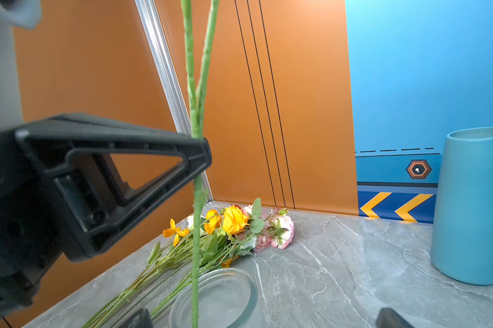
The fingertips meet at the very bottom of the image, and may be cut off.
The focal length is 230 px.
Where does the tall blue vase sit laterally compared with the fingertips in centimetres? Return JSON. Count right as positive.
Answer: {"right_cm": 29.6}
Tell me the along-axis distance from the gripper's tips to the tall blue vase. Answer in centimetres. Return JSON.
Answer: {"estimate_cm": 21.1}
